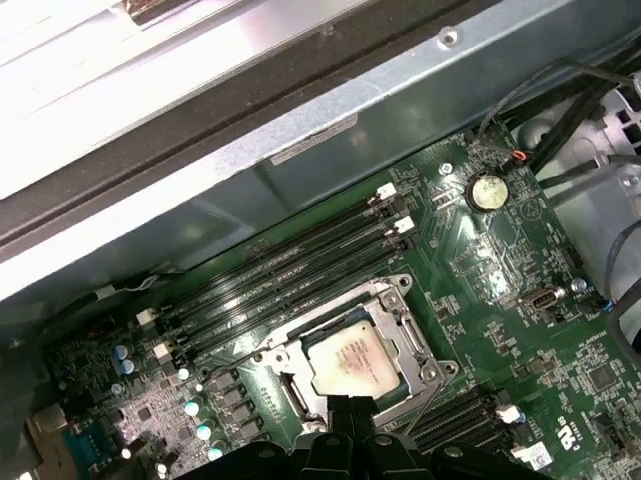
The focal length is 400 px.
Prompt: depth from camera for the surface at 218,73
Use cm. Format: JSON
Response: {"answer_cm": 26.2}

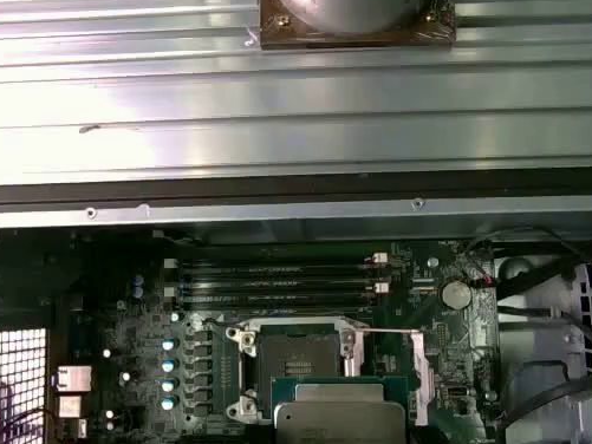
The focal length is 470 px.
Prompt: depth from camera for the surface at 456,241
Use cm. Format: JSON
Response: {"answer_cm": 33.8}

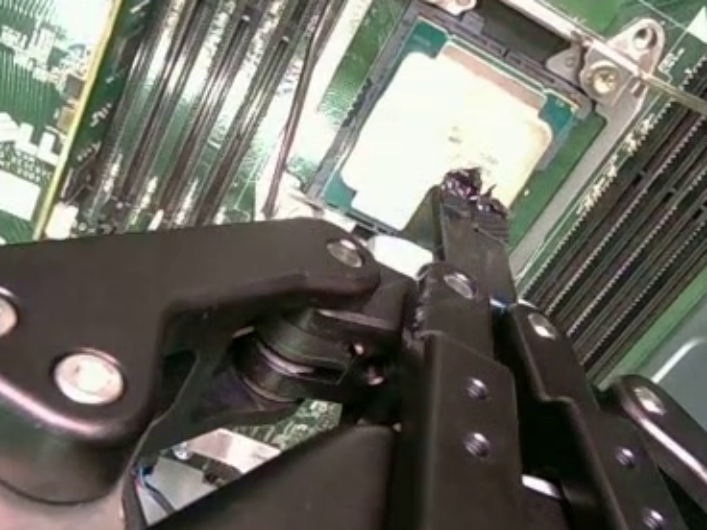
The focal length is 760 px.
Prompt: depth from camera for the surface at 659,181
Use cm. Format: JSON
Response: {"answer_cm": 19.7}

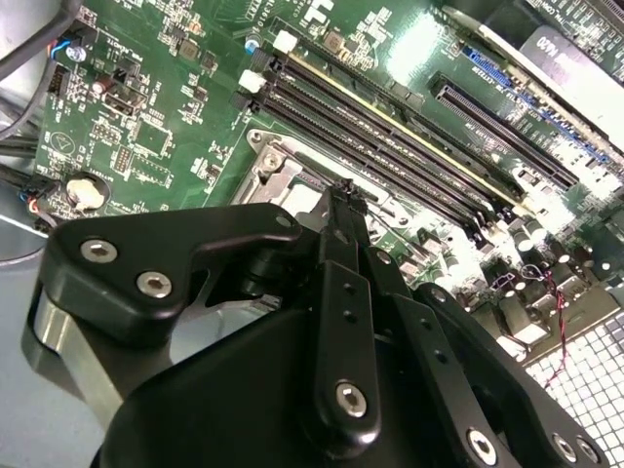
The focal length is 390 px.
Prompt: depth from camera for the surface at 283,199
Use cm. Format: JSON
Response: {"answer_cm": 20.7}

